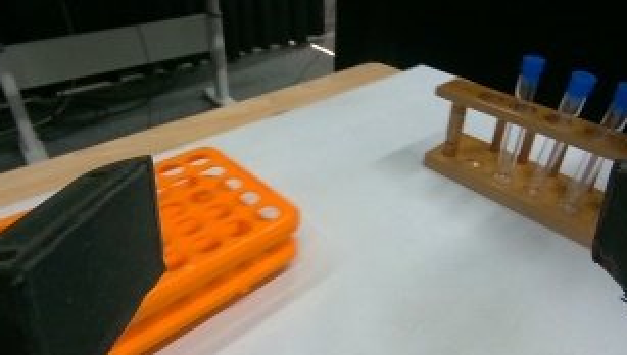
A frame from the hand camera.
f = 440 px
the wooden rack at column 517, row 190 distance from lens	15.0 inches
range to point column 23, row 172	18.2 inches
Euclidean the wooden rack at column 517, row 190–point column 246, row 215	9.4 inches
